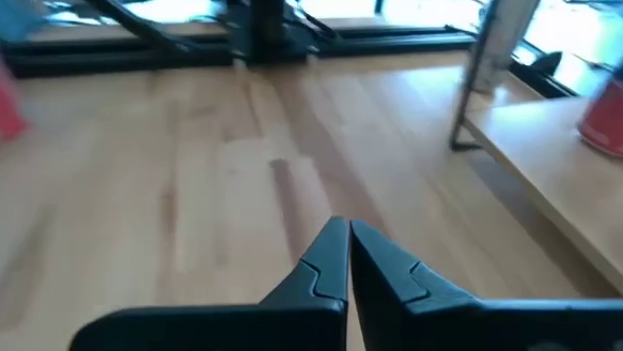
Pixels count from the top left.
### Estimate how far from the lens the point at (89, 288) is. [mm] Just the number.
252

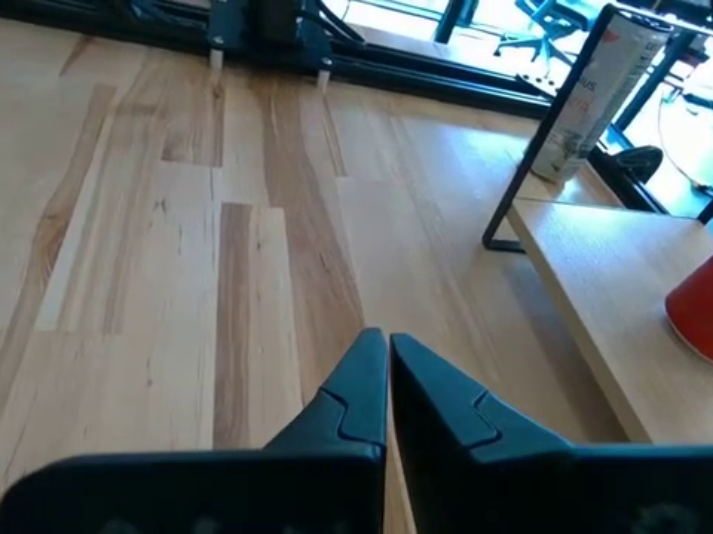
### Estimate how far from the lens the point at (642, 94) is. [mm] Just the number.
3068

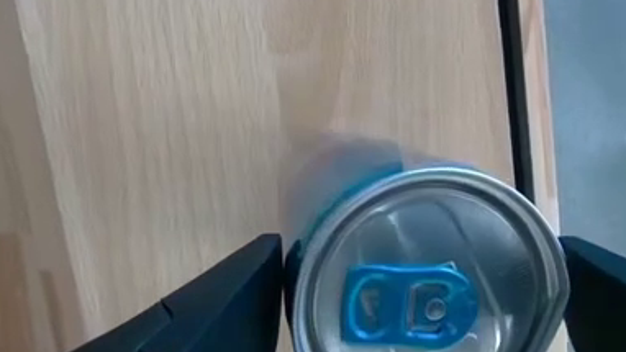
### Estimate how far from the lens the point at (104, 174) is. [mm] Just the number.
226

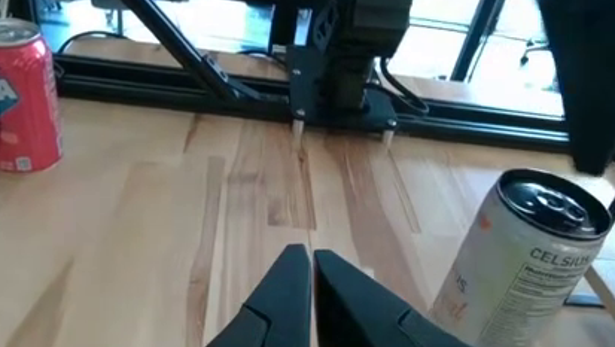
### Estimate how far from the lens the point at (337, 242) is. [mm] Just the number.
425

